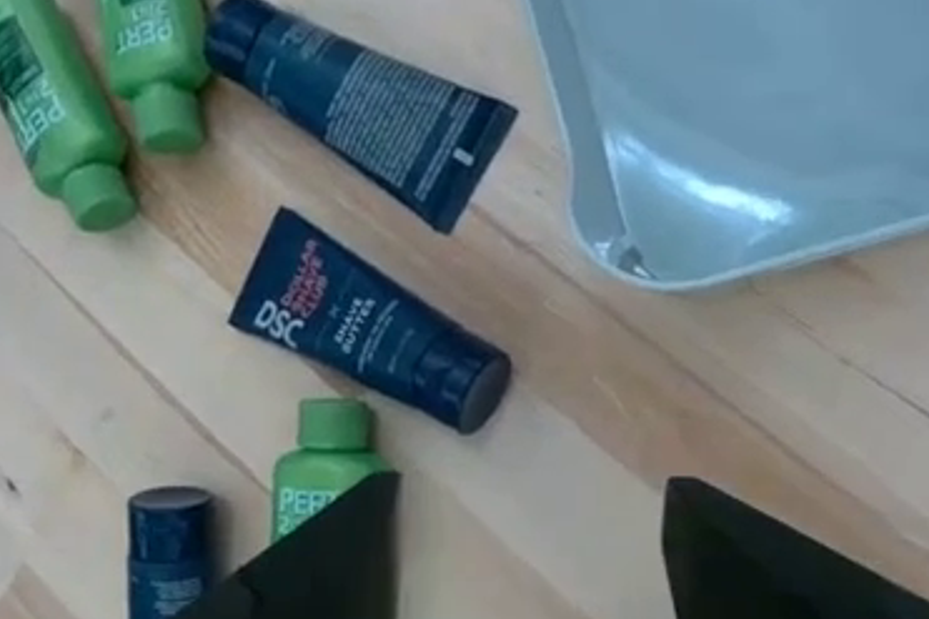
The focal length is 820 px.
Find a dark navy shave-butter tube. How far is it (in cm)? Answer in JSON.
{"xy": [414, 129], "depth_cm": 26.6}
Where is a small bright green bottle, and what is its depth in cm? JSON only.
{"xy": [319, 469], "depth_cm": 25.9}
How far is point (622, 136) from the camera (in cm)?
25.5
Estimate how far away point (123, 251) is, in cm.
31.3
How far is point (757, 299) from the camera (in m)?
0.243
